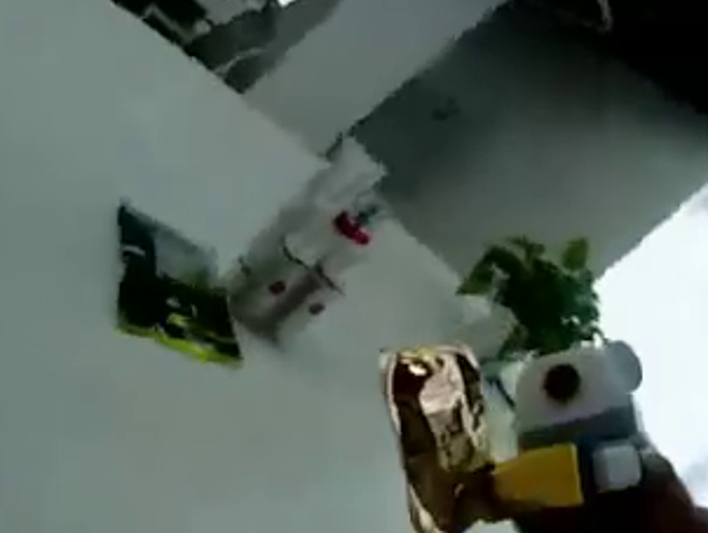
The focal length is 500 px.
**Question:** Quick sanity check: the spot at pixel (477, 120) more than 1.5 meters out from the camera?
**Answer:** Yes.

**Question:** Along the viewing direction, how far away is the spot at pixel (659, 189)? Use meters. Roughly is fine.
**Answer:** 2.4 meters.

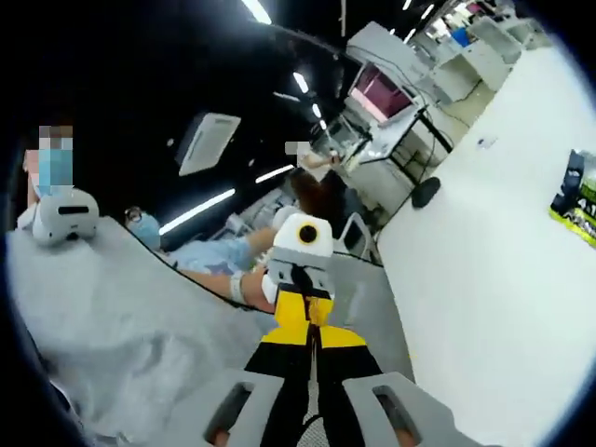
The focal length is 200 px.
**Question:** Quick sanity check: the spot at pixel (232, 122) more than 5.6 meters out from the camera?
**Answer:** No.

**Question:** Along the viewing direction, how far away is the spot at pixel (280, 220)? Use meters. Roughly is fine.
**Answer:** 0.3 meters.

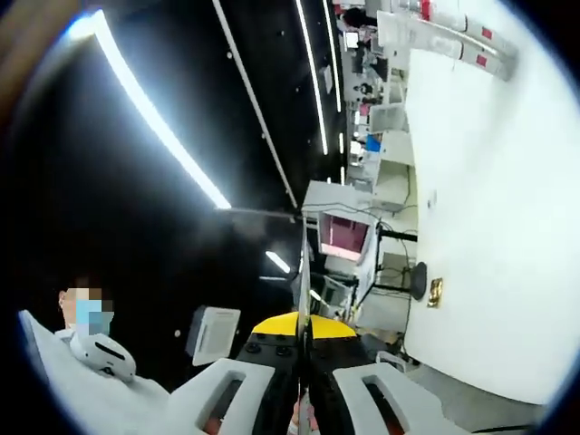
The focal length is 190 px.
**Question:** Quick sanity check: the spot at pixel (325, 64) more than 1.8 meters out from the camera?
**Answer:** Yes.

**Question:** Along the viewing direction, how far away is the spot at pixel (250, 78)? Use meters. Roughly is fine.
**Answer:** 2.2 meters.

